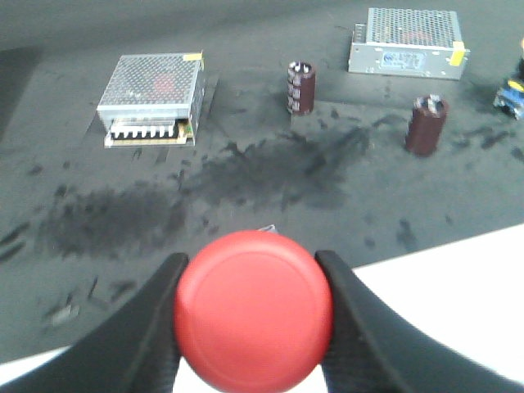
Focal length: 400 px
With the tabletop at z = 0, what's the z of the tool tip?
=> I'd estimate 172 mm.
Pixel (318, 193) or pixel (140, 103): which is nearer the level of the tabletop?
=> Pixel (318, 193) is lower.
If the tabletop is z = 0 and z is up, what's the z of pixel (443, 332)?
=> Its height is 19 mm.
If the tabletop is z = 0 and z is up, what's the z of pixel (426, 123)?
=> Its height is 39 mm.
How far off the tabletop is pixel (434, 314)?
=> It's 20 mm up.
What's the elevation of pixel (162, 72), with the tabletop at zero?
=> It's 39 mm up.
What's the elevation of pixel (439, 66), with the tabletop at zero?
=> It's 17 mm up.
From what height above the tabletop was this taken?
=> It's 279 mm up.
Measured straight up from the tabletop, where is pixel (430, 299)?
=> It's 20 mm up.
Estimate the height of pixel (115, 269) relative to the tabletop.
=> It's 0 mm up.
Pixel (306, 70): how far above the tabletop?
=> Its height is 49 mm.
